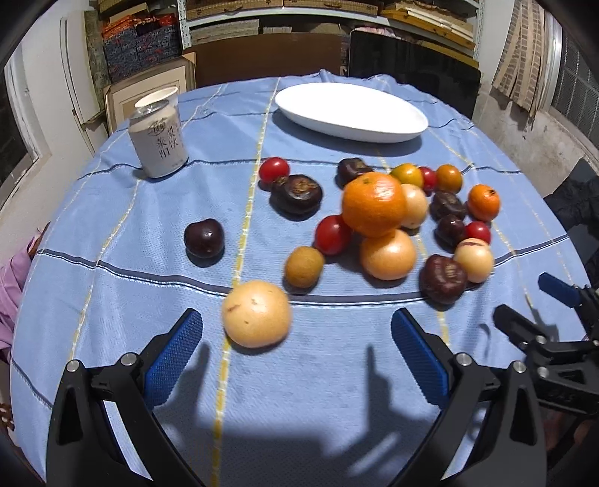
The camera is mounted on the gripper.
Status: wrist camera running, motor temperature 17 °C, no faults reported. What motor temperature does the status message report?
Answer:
The reported motor temperature is 17 °C.
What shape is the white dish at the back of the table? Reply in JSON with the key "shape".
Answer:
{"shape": "oval"}
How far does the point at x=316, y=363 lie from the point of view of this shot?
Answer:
13 cm
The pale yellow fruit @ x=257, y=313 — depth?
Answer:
12 cm
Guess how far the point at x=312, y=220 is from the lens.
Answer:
20 cm
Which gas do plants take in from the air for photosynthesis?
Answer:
Plants take in carbon dioxide for photosynthesis.
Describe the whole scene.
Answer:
Assorted round fruits and vegetables in orange, red, yellow and dark brown are spread over a table with a blue striped cloth. An empty white dish and a pale can stand towards the back, with shelves and stored items behind them. Black gripper parts with blue pads reach in from the bottom and right.
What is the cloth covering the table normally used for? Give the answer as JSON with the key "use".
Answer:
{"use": "covering and protecting a table"}
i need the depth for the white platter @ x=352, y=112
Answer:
36 cm
